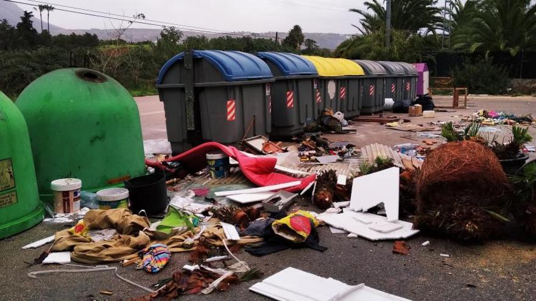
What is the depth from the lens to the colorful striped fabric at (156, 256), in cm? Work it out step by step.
Edges: (141, 257), (170, 257)
True span across the line of sight ≈ 23.2 cm
Span in the image = 170 − 141 = 29 px
Focal length ≈ 450 px
Distance from the camera = focal length × true span / span in the image = 450 × 23.2 / 29 = 360.0 cm
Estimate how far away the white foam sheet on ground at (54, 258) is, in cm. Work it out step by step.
Edges: (42, 261), (70, 259)
True span across the line of sight ≈ 23.7 cm
Span in the image = √((70 − 42)² + (261 − 259)²) = 28 px
Distance from the camera = focal length × true span / span in the image = 450 × 23.7 / 28 = 380.9 cm
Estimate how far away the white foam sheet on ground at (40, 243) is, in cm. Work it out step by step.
Edges: (22, 249), (55, 237)
True span across the line of sight ≈ 31.9 cm
Span in the image = √((55 − 22)² + (249 − 237)²) = 35 px
Distance from the camera = focal length × true span / span in the image = 450 × 31.9 / 35 = 410.1 cm
